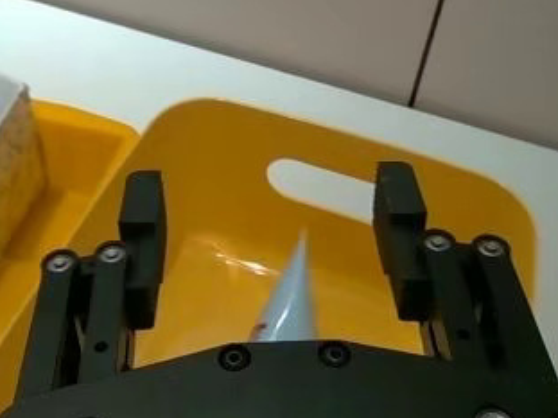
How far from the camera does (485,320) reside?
149mm

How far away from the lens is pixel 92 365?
13.6 centimetres

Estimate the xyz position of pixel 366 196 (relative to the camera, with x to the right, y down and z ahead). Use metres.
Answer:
(0.063, -0.010, 0.520)

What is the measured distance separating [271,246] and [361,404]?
0.346 m

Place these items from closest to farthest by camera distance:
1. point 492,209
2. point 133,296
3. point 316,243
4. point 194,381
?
point 194,381, point 133,296, point 492,209, point 316,243

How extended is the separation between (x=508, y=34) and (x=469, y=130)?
0.304 feet

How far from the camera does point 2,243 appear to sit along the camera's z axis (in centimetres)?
44.1

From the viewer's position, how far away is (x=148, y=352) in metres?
0.423

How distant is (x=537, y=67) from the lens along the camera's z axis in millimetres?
508

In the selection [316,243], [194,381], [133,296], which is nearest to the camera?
[194,381]

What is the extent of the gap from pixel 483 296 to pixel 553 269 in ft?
1.229

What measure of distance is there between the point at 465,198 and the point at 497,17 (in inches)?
6.66

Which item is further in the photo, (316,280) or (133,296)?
(316,280)

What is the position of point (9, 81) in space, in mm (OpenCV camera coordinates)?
(-158, -75, 401)

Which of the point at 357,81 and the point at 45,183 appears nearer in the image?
the point at 45,183

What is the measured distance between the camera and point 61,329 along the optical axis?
0.464 feet

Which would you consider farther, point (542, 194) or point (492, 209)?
point (542, 194)

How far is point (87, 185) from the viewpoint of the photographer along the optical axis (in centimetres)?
48.1

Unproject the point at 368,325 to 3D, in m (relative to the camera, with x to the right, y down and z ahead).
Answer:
(0.055, 0.071, 0.449)

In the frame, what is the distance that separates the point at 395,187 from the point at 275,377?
0.226 feet

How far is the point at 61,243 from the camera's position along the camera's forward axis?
0.464m

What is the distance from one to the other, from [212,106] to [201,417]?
0.284 meters

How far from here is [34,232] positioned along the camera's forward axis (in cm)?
46.2
